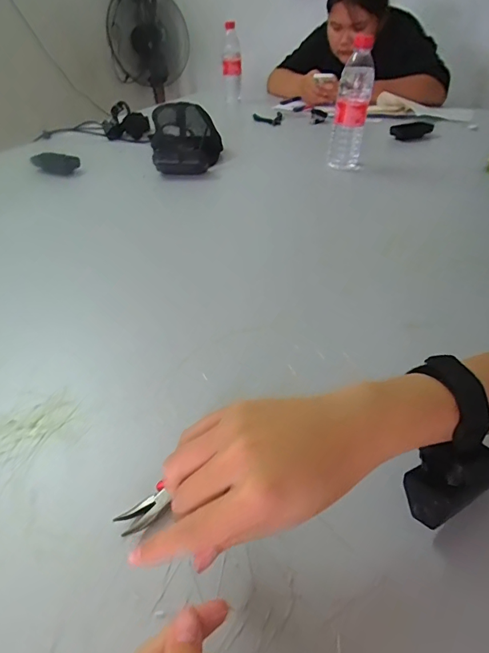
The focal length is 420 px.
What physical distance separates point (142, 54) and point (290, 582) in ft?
8.692

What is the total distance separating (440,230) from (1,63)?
2.004 metres

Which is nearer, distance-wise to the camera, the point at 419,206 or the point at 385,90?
the point at 419,206

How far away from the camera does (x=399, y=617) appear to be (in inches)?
9.77

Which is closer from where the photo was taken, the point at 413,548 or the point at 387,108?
the point at 413,548

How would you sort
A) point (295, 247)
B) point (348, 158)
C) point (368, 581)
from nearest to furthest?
point (368, 581), point (348, 158), point (295, 247)

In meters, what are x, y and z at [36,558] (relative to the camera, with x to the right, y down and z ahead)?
(-0.141, 0.158, 0.286)

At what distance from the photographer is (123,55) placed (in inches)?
89.42

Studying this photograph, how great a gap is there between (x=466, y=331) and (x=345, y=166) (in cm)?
64.1

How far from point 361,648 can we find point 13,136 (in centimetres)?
248.3

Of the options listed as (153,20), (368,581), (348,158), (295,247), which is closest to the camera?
(368,581)

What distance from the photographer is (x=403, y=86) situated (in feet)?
4.272

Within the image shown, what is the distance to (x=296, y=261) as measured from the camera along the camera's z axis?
41.78 inches

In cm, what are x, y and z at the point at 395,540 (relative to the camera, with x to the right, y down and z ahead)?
(10.1, 14.2, 28.0)

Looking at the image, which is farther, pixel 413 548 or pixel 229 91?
pixel 229 91

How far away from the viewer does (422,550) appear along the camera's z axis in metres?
0.274

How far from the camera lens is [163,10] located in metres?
2.116

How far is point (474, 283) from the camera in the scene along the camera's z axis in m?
1.108

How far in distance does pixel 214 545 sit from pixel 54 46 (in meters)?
2.269

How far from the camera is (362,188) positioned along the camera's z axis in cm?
92.5

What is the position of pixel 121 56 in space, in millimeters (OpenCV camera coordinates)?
(-664, -1463, 2276)

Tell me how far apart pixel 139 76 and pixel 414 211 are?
79.98 inches

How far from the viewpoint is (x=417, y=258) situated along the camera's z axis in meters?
1.086
